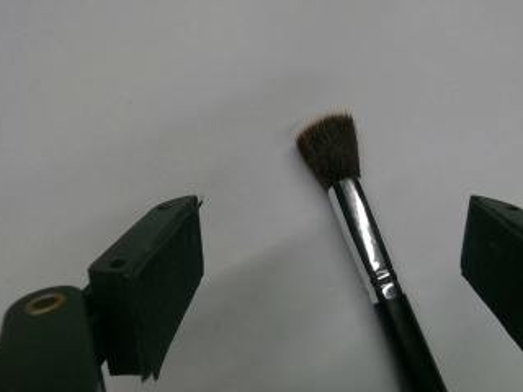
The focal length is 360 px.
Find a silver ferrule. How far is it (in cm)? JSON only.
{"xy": [347, 198], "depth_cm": 13.9}
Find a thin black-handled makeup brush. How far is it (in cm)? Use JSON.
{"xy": [327, 144], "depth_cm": 14.5}
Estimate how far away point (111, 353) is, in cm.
6.5
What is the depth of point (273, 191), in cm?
14.6
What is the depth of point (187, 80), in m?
0.17
